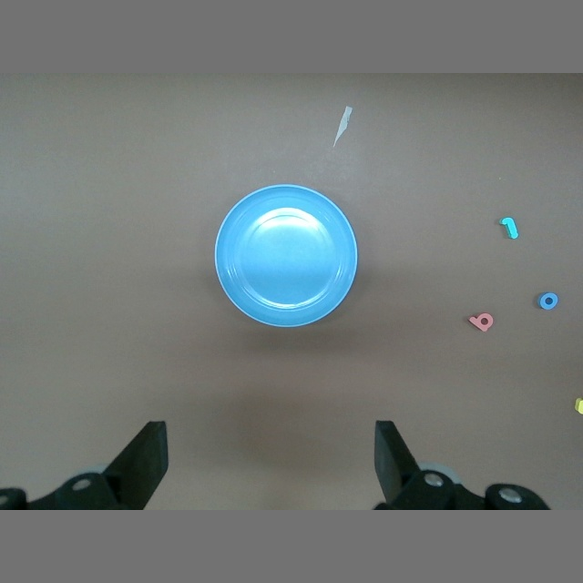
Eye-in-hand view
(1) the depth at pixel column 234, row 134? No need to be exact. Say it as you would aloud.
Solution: four hundred eighty-three millimetres
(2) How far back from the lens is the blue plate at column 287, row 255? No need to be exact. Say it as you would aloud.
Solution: five hundred ten millimetres
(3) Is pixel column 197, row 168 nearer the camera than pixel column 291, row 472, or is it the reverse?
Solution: pixel column 197, row 168
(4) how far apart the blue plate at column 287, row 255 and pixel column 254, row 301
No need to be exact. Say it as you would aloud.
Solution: eighty-three millimetres
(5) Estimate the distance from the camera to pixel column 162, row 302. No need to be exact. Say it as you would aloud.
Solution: five hundred thirty-four millimetres
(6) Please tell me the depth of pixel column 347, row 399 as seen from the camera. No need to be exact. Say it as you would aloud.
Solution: five hundred fifty-six millimetres
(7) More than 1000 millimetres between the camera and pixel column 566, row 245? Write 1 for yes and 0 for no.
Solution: 0
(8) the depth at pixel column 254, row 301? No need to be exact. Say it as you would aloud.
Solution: five hundred seventeen millimetres
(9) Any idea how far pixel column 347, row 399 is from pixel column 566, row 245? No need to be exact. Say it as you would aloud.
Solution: three hundred eighty-nine millimetres
